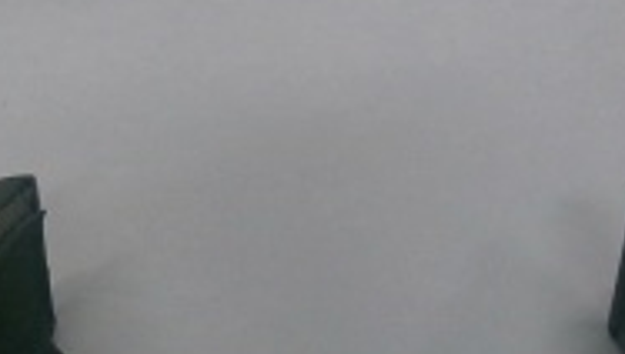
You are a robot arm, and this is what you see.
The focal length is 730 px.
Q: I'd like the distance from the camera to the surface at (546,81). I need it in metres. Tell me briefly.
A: Close to 0.137 m.
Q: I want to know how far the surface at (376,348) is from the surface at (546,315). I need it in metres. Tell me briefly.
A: 0.026 m or so.
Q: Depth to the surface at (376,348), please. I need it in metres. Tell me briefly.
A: I'd estimate 0.101 m.
